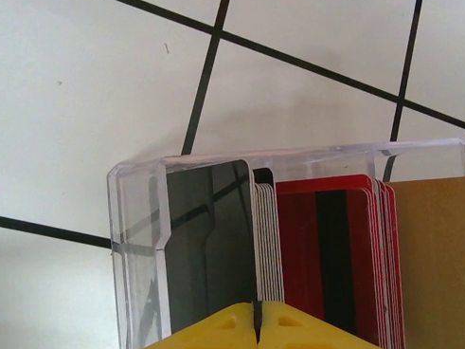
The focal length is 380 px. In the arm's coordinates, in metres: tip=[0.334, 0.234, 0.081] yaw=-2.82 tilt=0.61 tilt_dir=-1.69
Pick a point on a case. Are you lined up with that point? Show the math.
Case: at (139, 215)
Going straight down, the gripper lands at: (209, 281)
Gap right in the image ≈ -0.030 m
Gap up in the image ≈ 0.028 m
Image right, in the arm's axes = (cos(yaw), sin(yaw)) = (cos(-2.82), sin(-2.82)) = (-0.949, -0.316)
Image up, in the arm's axes = (-sin(yaw), cos(yaw)) = (0.316, -0.949)
Move = gap right × image right + gap up × image up = -0.030 × (-0.949, -0.316) + 0.028 × (0.316, -0.949) = (0.037, -0.017) m
Target = tip + move = (0.334, 0.234) + (0.037, -0.017) = (0.371, 0.217) m
Distance to move = √(0.037² + (-0.017)²) = 0.041 m
Lined up (within 0.02 m)? 0.041 ≥ 0.02, so no
